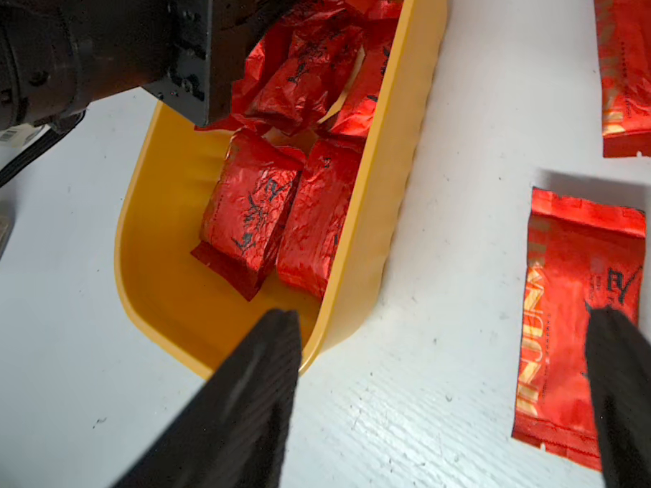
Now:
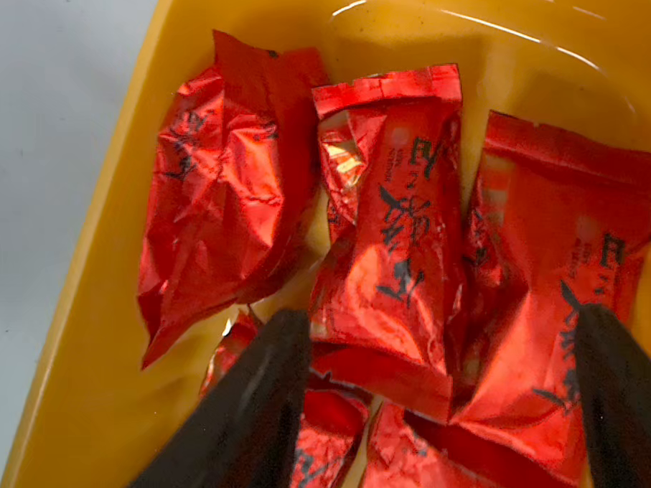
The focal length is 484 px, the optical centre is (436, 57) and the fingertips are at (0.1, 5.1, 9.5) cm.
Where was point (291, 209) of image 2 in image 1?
[276, 47]
